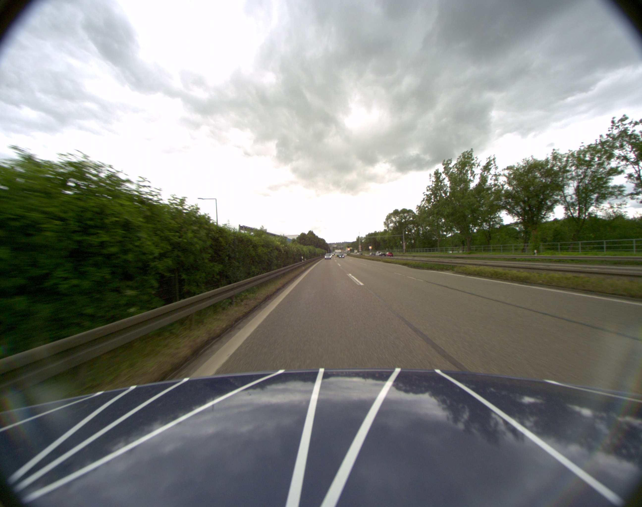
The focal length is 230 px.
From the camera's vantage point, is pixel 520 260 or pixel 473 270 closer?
pixel 473 270

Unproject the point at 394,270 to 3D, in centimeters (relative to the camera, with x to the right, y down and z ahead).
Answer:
(638, 130, 2004)

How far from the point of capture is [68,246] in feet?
9.89

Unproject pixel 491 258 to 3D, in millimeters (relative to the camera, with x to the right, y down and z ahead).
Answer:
(22829, 347, 30452)

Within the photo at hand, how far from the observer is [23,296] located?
2.59 m

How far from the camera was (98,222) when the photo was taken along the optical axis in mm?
3165

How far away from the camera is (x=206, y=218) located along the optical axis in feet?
22.8

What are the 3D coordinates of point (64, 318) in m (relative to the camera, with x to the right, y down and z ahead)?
(-3.17, 0.76, 2.77)

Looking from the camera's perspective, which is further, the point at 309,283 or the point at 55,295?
the point at 309,283

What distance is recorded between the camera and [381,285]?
447 inches

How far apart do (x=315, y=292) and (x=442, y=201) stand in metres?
33.1

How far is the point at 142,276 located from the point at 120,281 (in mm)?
785

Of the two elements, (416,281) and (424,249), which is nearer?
(416,281)

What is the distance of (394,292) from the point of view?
9.34m

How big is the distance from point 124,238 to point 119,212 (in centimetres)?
53

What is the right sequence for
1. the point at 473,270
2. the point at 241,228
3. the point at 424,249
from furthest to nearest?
the point at 424,249, the point at 241,228, the point at 473,270

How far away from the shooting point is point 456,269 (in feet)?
54.5

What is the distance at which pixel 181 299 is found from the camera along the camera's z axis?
5321 millimetres

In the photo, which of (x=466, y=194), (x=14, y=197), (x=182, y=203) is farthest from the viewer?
(x=466, y=194)

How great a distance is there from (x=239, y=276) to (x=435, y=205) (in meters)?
39.3

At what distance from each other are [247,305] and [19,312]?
14.9 ft

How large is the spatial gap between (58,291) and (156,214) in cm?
225

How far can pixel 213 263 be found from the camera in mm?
7110
